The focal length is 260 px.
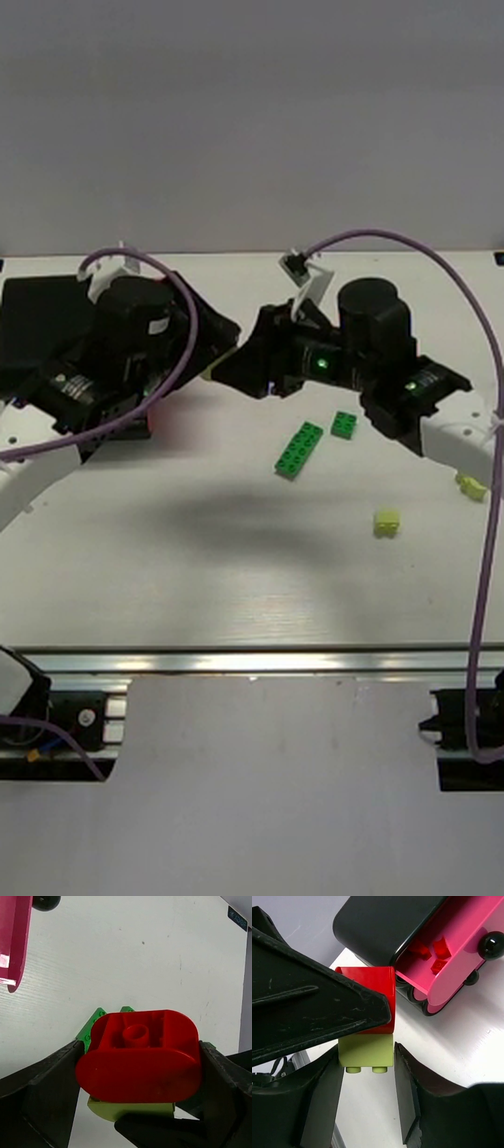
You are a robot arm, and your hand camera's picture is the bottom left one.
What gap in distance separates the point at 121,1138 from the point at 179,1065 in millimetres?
404

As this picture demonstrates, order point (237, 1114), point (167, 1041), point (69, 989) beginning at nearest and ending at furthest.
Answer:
point (237, 1114) → point (167, 1041) → point (69, 989)

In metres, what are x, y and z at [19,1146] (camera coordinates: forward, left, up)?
(0.080, 0.032, -0.037)

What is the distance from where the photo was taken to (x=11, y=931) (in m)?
0.23

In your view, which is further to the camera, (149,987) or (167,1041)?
(149,987)

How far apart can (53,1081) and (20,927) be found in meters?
0.16

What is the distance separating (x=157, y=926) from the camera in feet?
1.70

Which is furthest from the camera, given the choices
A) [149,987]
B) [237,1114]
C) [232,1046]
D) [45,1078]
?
[232,1046]

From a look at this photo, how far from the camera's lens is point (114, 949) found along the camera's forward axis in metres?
0.46

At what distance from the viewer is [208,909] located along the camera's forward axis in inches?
24.37

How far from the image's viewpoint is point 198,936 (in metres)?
0.60

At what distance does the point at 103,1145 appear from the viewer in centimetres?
44.7

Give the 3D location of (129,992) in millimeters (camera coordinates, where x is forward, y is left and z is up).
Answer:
(477, -7, 54)

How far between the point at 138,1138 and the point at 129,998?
34.9 cm

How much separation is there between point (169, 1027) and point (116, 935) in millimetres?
363

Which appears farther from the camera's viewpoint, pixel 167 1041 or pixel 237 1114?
pixel 167 1041

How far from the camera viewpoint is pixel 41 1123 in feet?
0.31

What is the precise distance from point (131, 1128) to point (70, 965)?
1.035 feet

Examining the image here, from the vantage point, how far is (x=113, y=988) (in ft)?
1.49

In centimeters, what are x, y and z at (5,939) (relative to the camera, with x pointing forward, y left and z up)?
(22.5, 10.1, 6.9)

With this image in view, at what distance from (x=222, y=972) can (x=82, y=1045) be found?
599 mm

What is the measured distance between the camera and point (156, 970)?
20.37 inches

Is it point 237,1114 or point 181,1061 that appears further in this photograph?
point 181,1061
